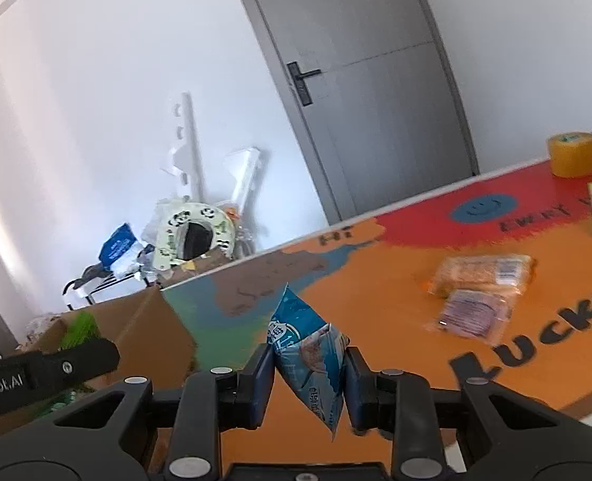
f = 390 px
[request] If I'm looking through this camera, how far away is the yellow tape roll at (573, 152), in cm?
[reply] around 44.0 cm
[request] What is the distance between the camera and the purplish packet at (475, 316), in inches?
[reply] around 10.6 in
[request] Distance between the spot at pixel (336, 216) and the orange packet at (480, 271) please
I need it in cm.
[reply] around 174.4 cm
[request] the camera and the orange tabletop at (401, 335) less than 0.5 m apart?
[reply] yes
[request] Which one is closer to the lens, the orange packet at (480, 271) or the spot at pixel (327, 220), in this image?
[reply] the orange packet at (480, 271)
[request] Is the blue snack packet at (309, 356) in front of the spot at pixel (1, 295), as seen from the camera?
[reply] yes
